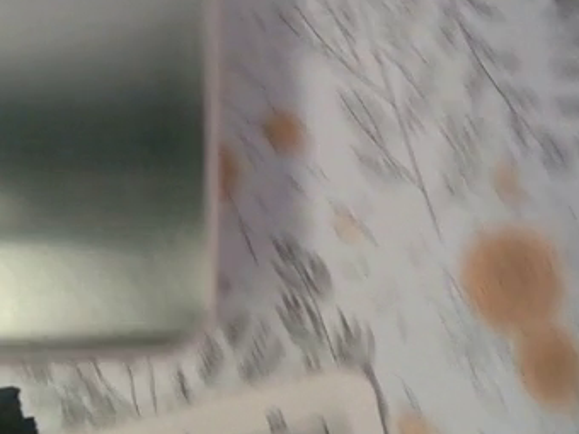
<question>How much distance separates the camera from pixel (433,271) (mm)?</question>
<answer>roughly 317mm</answer>
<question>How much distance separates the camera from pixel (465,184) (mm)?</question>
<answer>roughly 324mm</answer>
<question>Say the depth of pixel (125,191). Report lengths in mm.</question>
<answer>roughly 305mm</answer>
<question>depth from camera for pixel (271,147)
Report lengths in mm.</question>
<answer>roughly 315mm</answer>
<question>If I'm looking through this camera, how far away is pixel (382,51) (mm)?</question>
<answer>roughly 327mm</answer>
